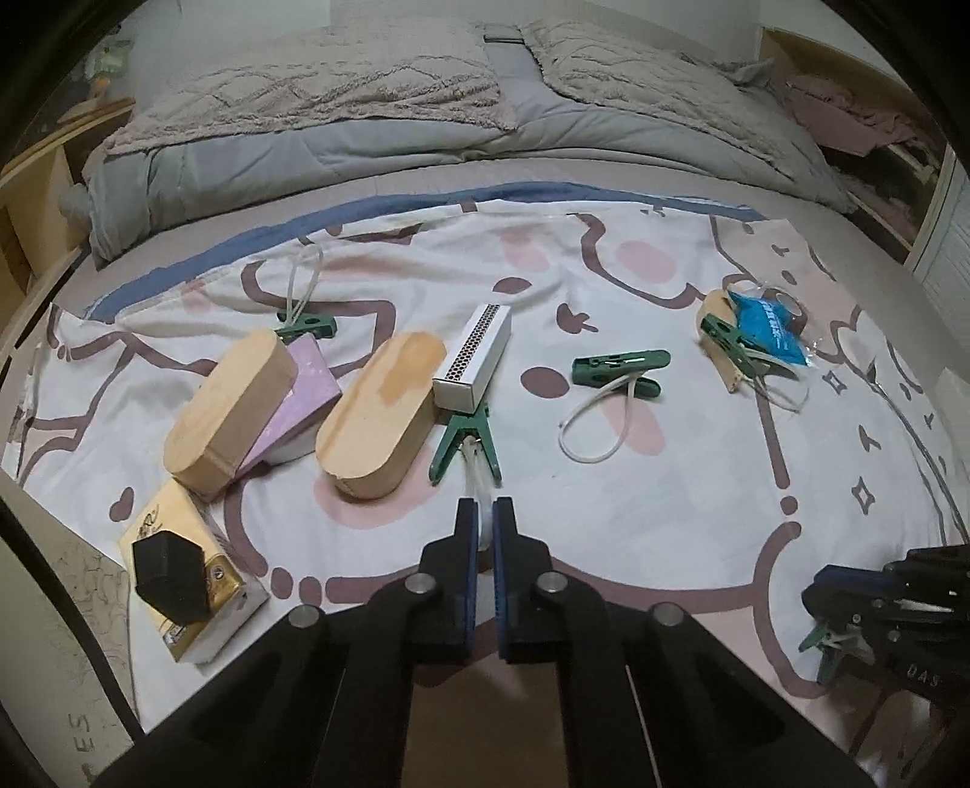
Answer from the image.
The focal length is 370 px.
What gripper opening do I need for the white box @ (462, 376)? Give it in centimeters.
2.3 cm
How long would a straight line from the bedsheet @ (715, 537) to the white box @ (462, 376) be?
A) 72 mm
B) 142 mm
B
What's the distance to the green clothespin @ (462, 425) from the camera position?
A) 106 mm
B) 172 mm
B
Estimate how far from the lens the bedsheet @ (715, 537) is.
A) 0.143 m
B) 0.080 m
A
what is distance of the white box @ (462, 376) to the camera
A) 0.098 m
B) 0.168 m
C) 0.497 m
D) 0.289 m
B
